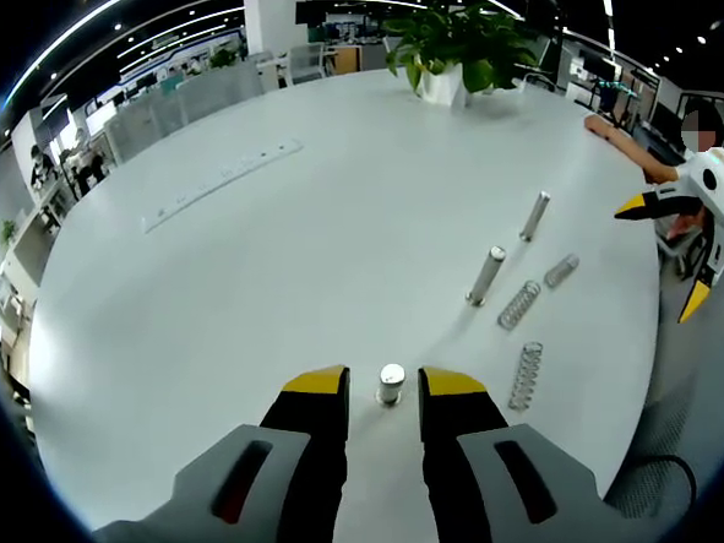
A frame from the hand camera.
### How distant is pixel (418, 342) from pixel (462, 256)? [mm] Use a full sentence.
The actual distance between pixel (462, 256) and pixel (418, 342) is close to 96 mm.

### Is pixel (490, 357) nearer the camera than pixel (325, 136), or is it the reverse? Use a full sentence.
Depth-wise, of pixel (490, 357) and pixel (325, 136), the nearer is pixel (490, 357).

### quick check: pixel (462, 256) or pixel (224, 391) closer to cam? Use a full sentence.
Of the two, pixel (462, 256) and pixel (224, 391), the one nearest the camera is pixel (224, 391).

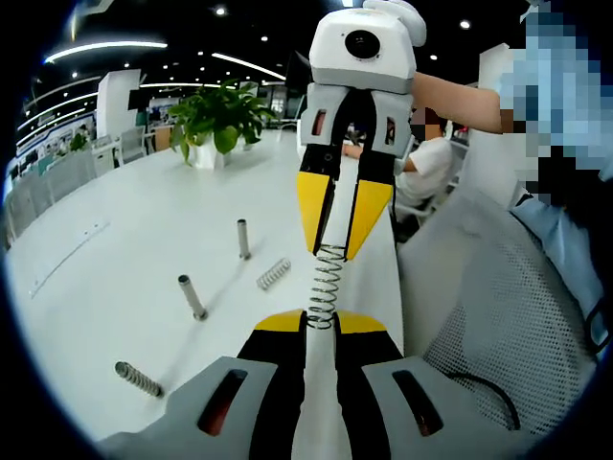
### How distant is pixel (397, 118) from pixel (372, 253)? [mm] Use a full sentence.
The actual distance between pixel (372, 253) and pixel (397, 118) is close to 229 mm.

### Is pixel (372, 58) nearer the camera than pixel (157, 241), or is it the reverse? Use a full sentence.
Depth-wise, of pixel (372, 58) and pixel (157, 241), the nearer is pixel (372, 58).

### quick check: pixel (302, 56) or pixel (397, 118) closer to cam? Use a full sentence.
Of the two, pixel (302, 56) and pixel (397, 118), the one nearest the camera is pixel (397, 118).

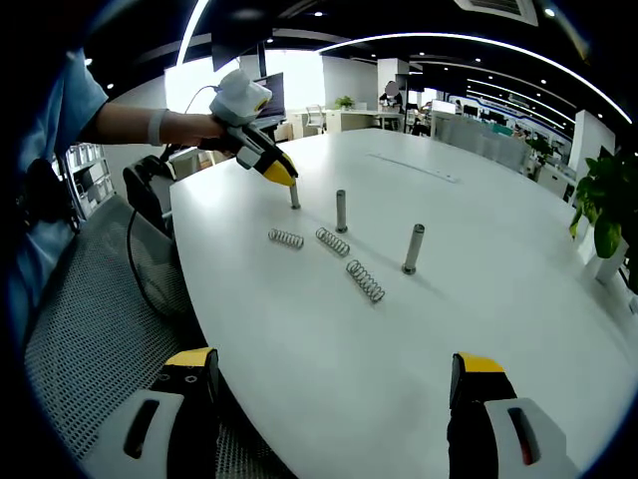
### How distant is pixel (437, 415) from pixel (370, 143)? [mm] Use a full sentence.
The actual distance between pixel (370, 143) and pixel (437, 415) is close to 875 mm.

### Is pixel (370, 143) nearer the camera than pixel (274, 284), or is it the reverse? Use a full sentence.
Depth-wise, of pixel (370, 143) and pixel (274, 284), the nearer is pixel (274, 284).

### quick check: pixel (290, 103) or pixel (445, 297) closer to cam? Use a full sentence.
Of the two, pixel (290, 103) and pixel (445, 297), the one nearest the camera is pixel (445, 297).

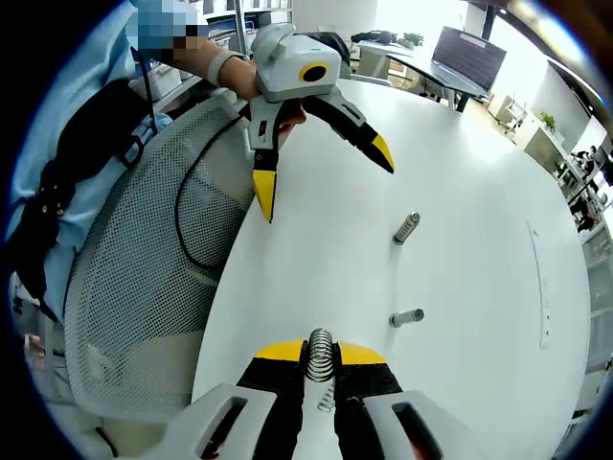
### How distant is pixel (460, 117) from pixel (465, 362)? [mm] Use a full sentence.
The actual distance between pixel (465, 362) and pixel (460, 117) is close to 704 mm.

### Is pixel (465, 362) nearer the camera than pixel (481, 195), or is it the reverse? Use a full sentence.
Depth-wise, of pixel (465, 362) and pixel (481, 195), the nearer is pixel (465, 362).

### quick check: pixel (170, 221) or pixel (363, 109) closer to cam? Use a full sentence.
Of the two, pixel (170, 221) and pixel (363, 109), the one nearest the camera is pixel (170, 221).

